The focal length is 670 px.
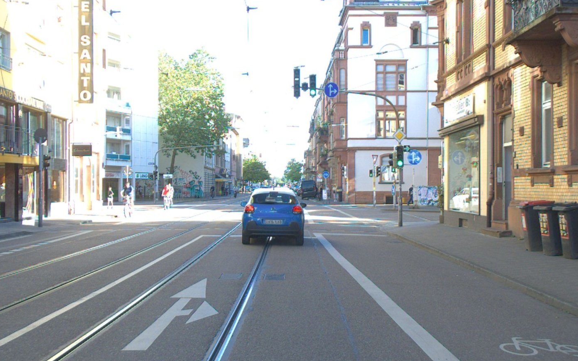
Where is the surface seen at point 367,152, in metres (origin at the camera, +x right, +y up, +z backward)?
(7.02, 2.41, -59.90)

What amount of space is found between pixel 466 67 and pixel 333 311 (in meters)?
16.5

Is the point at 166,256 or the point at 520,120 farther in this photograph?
the point at 520,120

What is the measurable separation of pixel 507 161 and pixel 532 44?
18.0 feet

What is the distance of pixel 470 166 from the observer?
24.9 m

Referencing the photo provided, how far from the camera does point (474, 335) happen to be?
7.05 metres

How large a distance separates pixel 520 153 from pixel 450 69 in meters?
7.22

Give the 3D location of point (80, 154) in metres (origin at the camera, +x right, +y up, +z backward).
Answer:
(-11.32, 1.33, -36.17)

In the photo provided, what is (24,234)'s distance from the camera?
75.9 ft

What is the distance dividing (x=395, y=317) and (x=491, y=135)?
13.5 m

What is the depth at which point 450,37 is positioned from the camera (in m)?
25.0

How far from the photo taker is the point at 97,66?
41.5 m

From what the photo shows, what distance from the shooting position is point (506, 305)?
8865 millimetres

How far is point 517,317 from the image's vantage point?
26.3 ft

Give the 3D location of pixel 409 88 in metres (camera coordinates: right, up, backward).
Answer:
(10.86, 7.90, -59.99)

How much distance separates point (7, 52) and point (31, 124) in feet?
13.9

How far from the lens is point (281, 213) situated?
17357 millimetres

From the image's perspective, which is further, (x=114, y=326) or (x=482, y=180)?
(x=482, y=180)

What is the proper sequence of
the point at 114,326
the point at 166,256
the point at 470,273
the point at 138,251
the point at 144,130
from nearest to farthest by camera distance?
the point at 114,326 → the point at 470,273 → the point at 166,256 → the point at 138,251 → the point at 144,130

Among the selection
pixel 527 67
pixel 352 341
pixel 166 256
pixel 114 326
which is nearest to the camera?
pixel 352 341

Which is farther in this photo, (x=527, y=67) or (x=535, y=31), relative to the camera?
(x=527, y=67)

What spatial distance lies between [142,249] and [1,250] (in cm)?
351

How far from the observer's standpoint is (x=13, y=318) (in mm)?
7843
